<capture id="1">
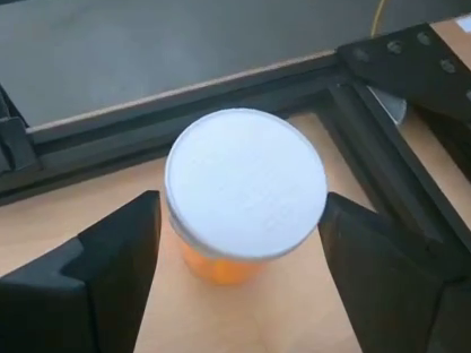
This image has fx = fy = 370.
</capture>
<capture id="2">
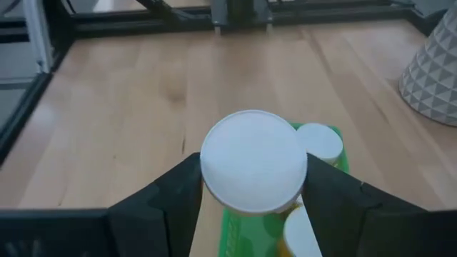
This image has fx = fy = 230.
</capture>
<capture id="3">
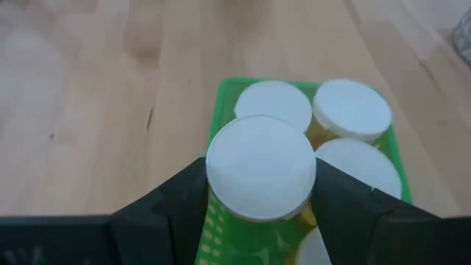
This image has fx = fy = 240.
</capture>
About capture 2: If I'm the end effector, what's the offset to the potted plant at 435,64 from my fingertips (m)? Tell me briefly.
Roughly 0.257 metres right, 0.028 metres up and 0.210 metres forward.
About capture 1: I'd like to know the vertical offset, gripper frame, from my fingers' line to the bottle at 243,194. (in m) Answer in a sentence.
Nudge it 0.013 metres up.
